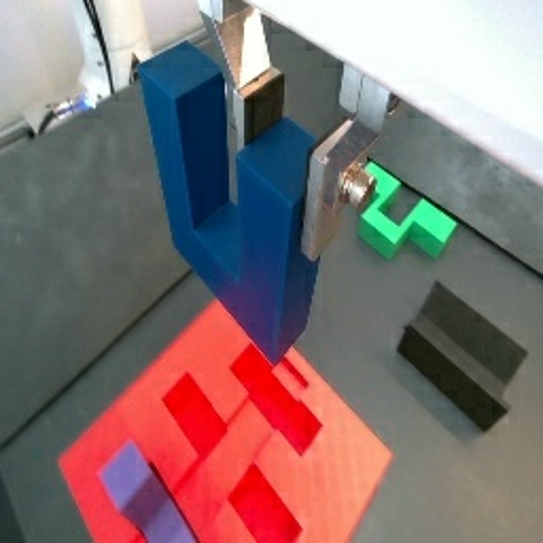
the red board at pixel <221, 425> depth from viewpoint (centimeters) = 35.4
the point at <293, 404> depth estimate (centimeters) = 35.9
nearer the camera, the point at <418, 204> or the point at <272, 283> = point at <272, 283>
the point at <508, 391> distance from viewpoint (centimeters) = 40.9
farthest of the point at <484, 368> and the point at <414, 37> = point at <484, 368>
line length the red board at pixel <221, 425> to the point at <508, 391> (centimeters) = 35.3
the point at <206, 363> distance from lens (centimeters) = 36.7
